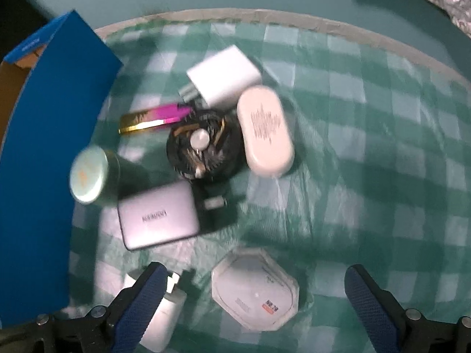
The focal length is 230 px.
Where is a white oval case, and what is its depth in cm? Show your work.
Pixel: (266, 131)
Edge pixels: (243, 136), (288, 127)
Apparent size = sqrt((288 - 243)^2 + (136 - 127)^2) = 46 px
Actual size ≈ 3.3 cm
Distance from the camera = focal length * actual size / apparent size = 230 * 3.3 / 46 = 16.5 cm
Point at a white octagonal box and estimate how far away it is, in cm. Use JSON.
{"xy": [255, 293], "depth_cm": 15.0}
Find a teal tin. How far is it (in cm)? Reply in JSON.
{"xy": [91, 174], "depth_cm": 12.1}
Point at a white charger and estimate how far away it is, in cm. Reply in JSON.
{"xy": [224, 74], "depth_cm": 15.9}
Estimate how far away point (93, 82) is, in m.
0.160
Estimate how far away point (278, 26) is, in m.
0.188
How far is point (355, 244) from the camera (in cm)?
16.6
